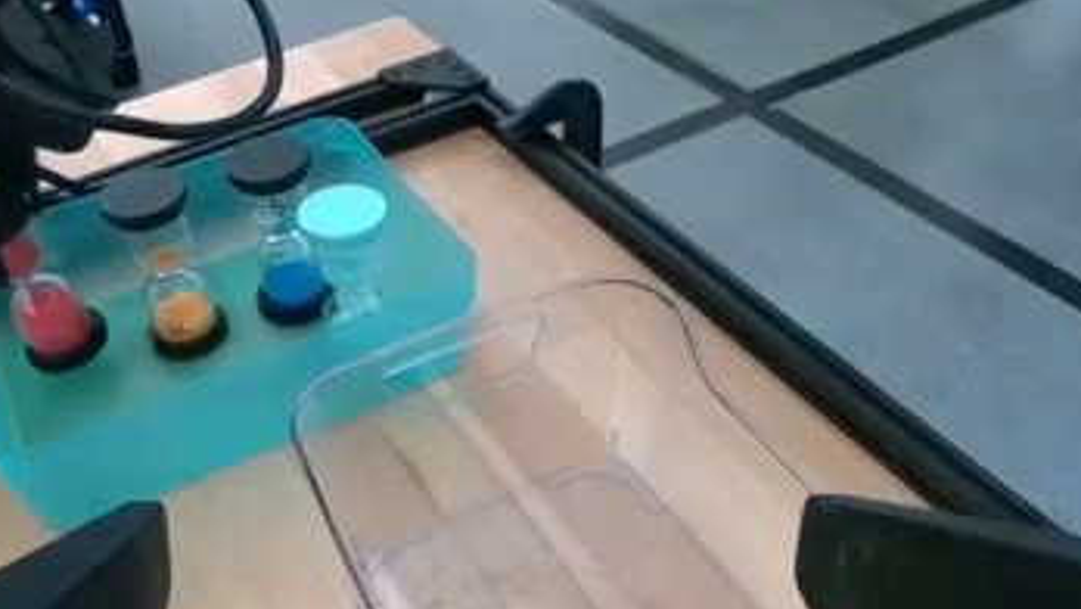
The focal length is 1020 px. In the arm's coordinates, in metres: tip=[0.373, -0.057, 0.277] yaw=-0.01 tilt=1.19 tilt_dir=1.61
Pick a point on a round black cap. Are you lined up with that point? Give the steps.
Round black cap: at (147, 194)
Spot straight below the gripper: below the picture
Offset right in the picture ≈ -0.164 m
Offset up in the picture ≈ 0.375 m
Picture right, in the arm's axes = (cos(yaw), sin(yaw)) = (cos(-0.01), sin(-0.01)) = (1.000, -0.010)
Picture up, in the arm's axes = (-sin(yaw), cos(yaw)) = (0.010, 1.000)
Move = offset right × picture right + offset up × picture up = -0.164 × (1.000, -0.010) + 0.375 × (0.010, 1.000) = (-0.160, 0.377) m
Target = tip + move = (0.373, -0.057) + (-0.160, 0.377) = (0.213, 0.320) m
Distance to move = √((-0.160)² + 0.377²) = 0.410 m
Lined up (within 0.02 m)? 0.410 ≥ 0.02, so no
